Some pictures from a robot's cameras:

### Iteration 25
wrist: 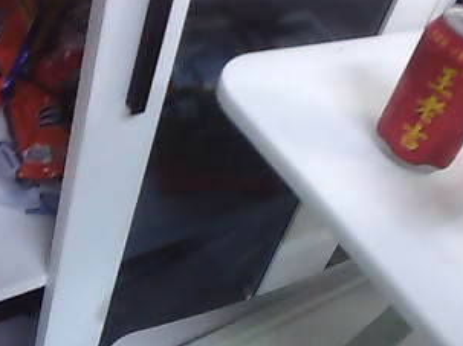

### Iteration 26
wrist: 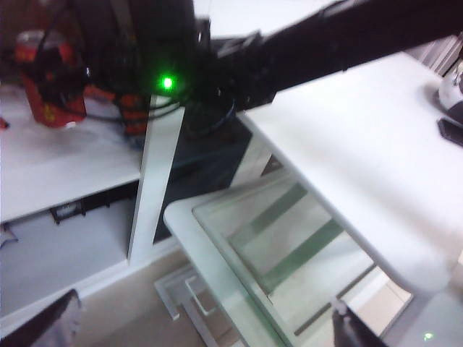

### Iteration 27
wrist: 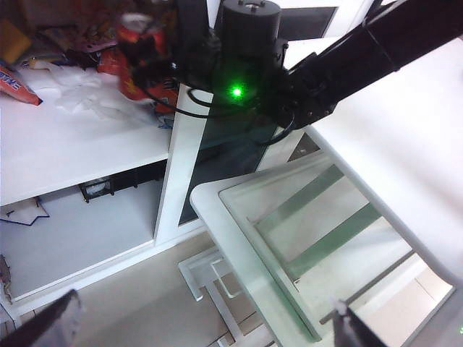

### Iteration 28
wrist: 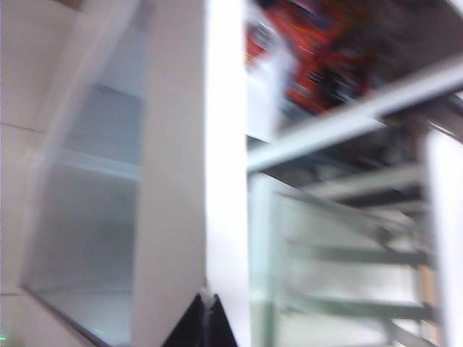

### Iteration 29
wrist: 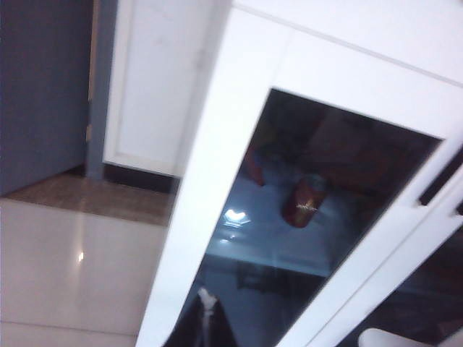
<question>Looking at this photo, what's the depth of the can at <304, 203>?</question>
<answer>~68.8cm</answer>
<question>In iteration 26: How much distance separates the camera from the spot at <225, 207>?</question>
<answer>~86.6cm</answer>
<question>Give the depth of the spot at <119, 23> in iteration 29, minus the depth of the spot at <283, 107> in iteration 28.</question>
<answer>18.3cm</answer>
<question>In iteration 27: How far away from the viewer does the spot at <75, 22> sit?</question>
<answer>~87.4cm</answer>
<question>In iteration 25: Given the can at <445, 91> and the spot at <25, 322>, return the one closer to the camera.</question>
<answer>the can at <445, 91></answer>
